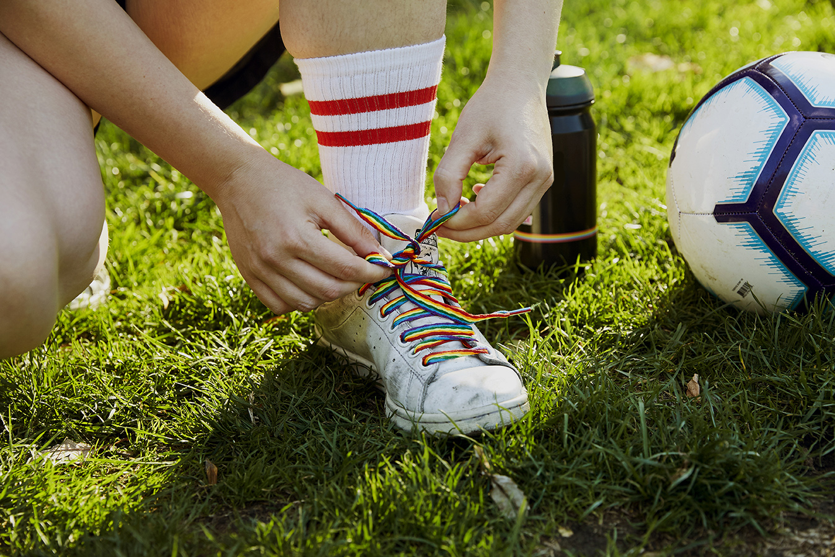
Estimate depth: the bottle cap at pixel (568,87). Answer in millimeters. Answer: 878 millimeters.
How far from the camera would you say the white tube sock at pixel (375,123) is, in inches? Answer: 29 inches.
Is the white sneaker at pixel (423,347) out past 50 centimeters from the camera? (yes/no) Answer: Yes.
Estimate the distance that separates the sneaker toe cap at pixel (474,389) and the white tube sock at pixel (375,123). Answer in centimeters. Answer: 22 centimeters.
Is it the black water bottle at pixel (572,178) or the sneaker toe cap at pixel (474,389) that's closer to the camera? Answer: The sneaker toe cap.
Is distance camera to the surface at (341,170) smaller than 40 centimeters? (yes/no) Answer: No.
